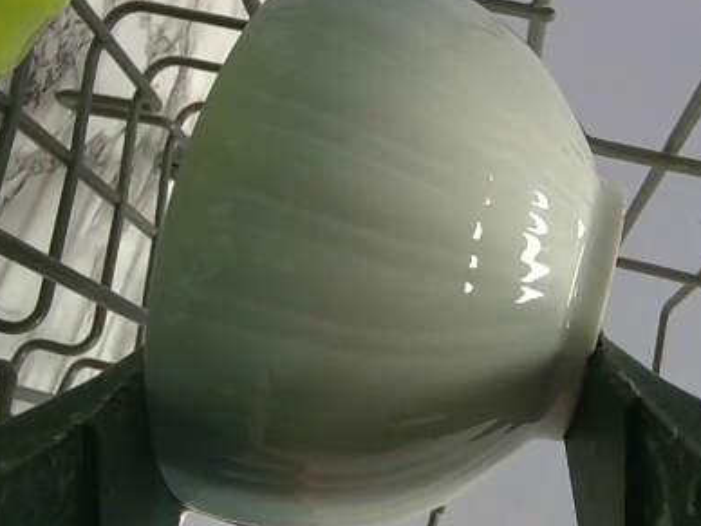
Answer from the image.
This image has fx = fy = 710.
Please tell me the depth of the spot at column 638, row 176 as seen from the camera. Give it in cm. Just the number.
54.1
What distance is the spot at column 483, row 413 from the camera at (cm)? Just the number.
10.8
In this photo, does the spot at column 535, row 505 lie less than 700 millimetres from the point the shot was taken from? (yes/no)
Yes.
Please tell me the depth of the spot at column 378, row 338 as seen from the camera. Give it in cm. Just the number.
10.0
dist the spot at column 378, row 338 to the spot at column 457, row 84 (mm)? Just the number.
39
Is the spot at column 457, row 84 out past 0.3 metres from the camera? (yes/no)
No.
